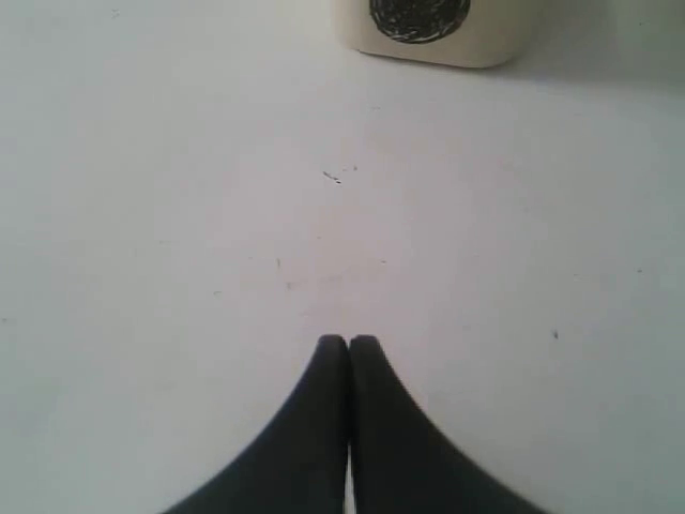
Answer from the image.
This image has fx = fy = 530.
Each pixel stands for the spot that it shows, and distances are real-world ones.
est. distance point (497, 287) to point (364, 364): 7.3 inches
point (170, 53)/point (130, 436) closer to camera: point (130, 436)
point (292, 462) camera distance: 2.8 inches
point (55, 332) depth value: 9.6 inches
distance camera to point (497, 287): 10.6 inches
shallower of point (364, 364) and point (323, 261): point (364, 364)
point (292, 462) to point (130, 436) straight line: 6.8 inches
